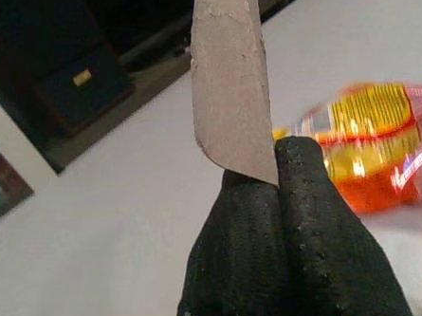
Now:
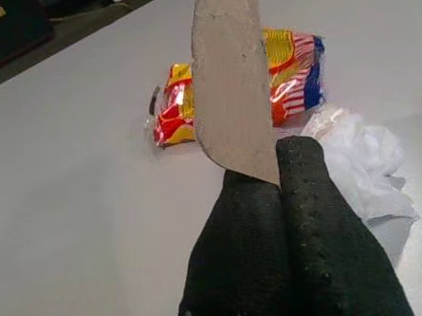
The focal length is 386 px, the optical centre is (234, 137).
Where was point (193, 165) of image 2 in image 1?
hidden
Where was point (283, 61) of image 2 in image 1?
[399, 122]
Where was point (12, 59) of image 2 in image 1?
[98, 117]
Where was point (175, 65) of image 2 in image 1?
hidden
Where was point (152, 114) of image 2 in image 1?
hidden
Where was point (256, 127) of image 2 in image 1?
moved
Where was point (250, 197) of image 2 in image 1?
on the gripper
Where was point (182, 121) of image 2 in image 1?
hidden
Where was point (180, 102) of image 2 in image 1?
hidden
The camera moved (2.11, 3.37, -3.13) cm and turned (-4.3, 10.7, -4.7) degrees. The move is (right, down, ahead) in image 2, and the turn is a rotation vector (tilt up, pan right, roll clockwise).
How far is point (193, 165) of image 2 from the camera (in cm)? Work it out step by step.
Same point in image 1: hidden, so can't triangulate
Estimated depth ≈ 24.3 cm
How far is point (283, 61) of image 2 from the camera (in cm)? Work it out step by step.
Same point in image 1: (399, 122)
Lens distortion: small
Corrected for the turn = (399, 122) rotated by (4.3, -10.7, 4.7) degrees = (322, 105)
Parallax in y = 105 − 61 = 44 px
Pixels from centre = 105 − 137 = -32 px
Depth = (focal length × move down − pixels from centre × move ahead) / parallax = (386 × 3.37 − (-32) × (-3.13)) / 44 = (1300.82 − 100.16) / 44 = 1200.66 / 44 = 27.3 cm
